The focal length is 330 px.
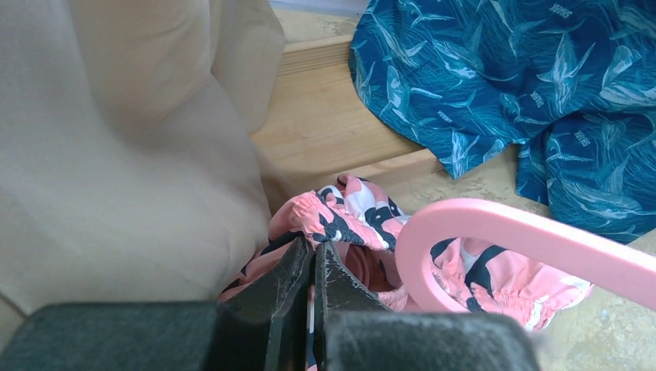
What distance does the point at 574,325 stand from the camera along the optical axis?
42.7 cm

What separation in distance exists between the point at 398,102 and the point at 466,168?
14.4 centimetres

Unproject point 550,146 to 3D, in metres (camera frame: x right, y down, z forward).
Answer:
(0.298, -0.058, 0.452)

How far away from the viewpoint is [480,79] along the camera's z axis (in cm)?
47.1

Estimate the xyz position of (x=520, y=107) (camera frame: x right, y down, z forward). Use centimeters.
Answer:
(25.2, -10.9, 44.4)

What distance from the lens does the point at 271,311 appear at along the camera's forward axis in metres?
0.072

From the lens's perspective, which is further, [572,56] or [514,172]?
[514,172]

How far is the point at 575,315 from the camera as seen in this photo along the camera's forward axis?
43.1 cm

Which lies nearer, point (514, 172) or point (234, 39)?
point (234, 39)

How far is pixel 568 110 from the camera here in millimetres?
384

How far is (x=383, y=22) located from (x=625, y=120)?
32.7 cm

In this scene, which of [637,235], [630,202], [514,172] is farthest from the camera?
[514,172]

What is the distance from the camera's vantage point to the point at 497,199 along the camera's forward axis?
48.6 cm

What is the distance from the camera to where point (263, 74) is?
464 millimetres

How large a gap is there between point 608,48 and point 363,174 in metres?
0.304

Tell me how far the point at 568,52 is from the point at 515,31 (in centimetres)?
6.8

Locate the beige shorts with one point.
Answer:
(116,154)

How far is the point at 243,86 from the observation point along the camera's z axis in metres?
0.442
